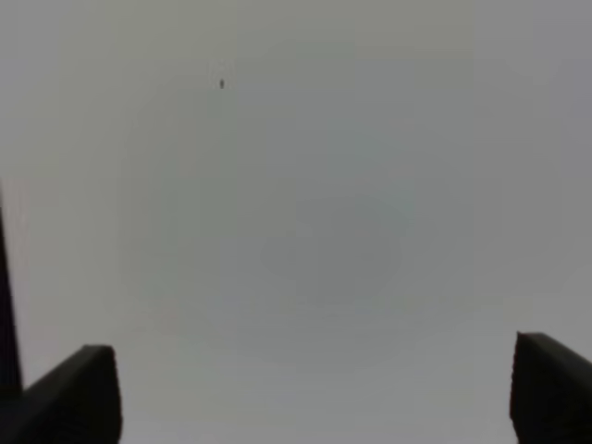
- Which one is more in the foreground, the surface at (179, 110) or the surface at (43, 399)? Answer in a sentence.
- I'd say the surface at (43, 399).
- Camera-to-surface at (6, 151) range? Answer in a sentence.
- Its depth is about 34.9 cm.
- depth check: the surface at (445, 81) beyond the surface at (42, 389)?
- yes
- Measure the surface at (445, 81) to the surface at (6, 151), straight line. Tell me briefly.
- About 27.1 cm apart.
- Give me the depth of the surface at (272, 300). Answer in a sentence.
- The depth is 33.4 cm.
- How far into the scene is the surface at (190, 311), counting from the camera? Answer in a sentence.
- That's 33.6 cm.
